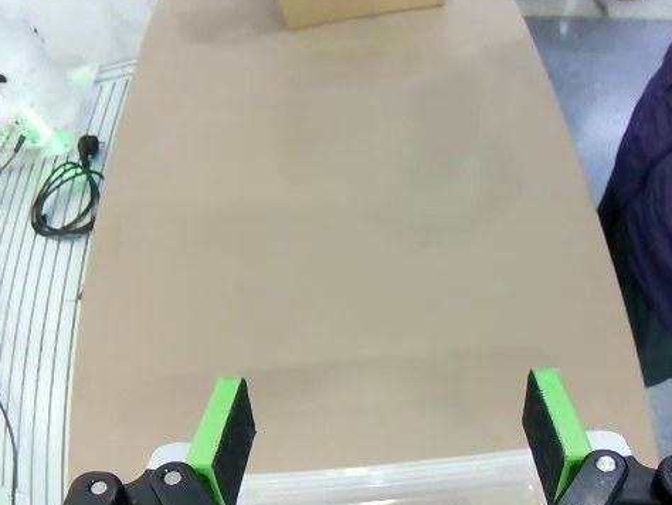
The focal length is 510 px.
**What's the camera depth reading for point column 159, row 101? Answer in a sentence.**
The depth is 0.694m.

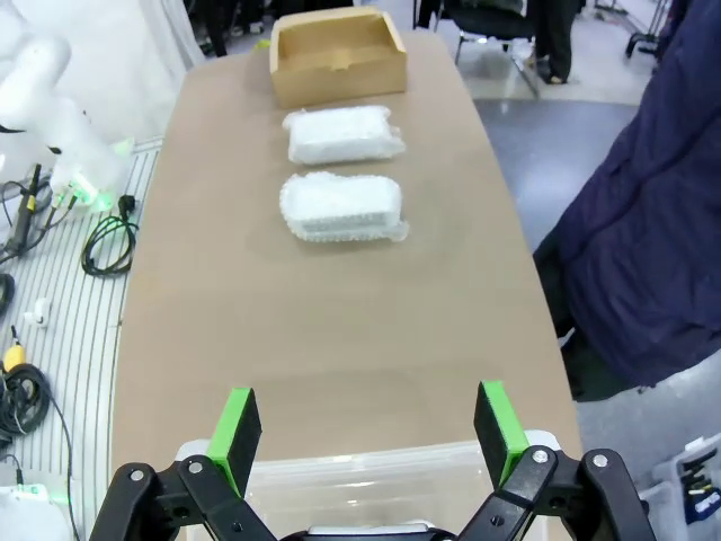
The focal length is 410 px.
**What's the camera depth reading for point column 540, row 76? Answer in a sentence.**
The depth is 2.180m.

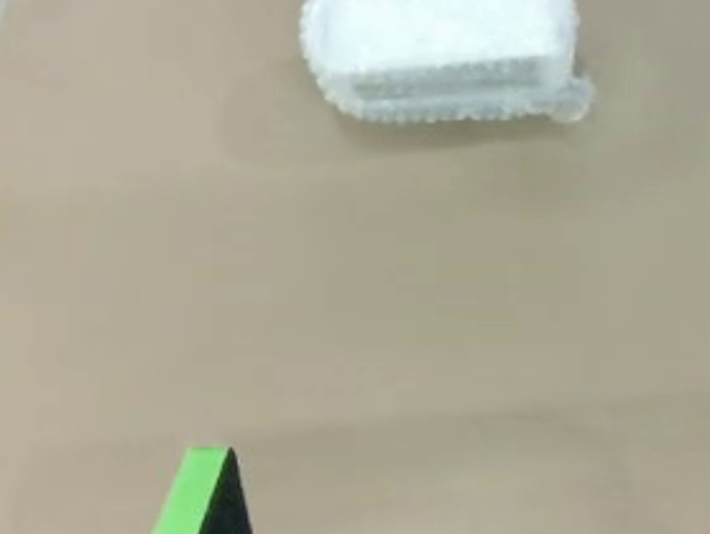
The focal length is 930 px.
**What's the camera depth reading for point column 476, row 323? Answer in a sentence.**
The depth is 0.508m.

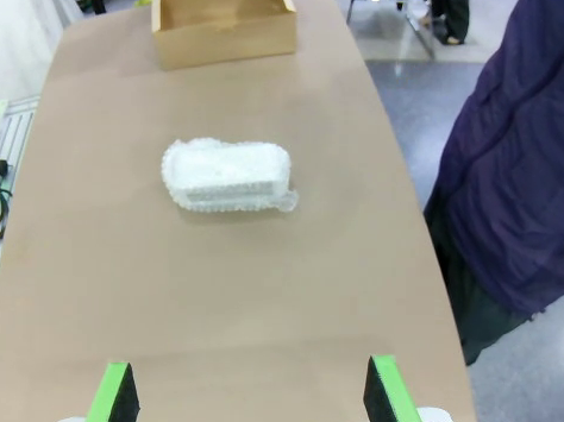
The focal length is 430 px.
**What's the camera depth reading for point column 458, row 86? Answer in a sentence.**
The depth is 2.109m.

